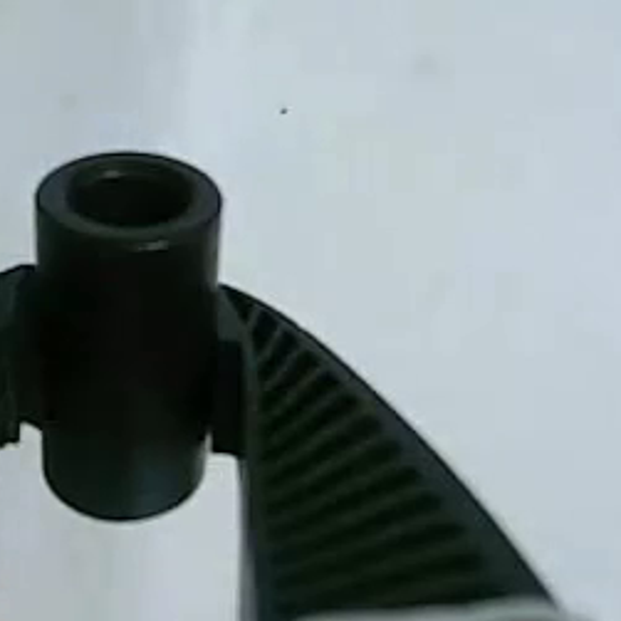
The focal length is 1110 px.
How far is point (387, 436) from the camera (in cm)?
10.7
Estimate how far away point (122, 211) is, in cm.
13.9
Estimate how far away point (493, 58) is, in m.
0.196
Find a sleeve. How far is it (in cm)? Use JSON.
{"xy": [132, 414], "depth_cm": 13.0}
